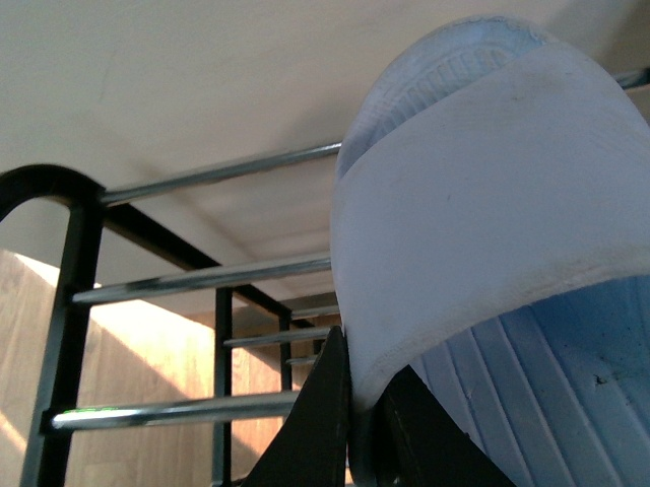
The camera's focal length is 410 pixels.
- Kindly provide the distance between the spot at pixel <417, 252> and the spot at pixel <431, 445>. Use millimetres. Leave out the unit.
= 33
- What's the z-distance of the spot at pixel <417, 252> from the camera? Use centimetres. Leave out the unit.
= 7.5
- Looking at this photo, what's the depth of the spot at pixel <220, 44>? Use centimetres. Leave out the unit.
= 17.6
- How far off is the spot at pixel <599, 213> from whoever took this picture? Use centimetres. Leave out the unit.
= 6.3
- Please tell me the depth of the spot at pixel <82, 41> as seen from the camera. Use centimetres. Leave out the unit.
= 17.1
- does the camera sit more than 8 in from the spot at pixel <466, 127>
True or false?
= false
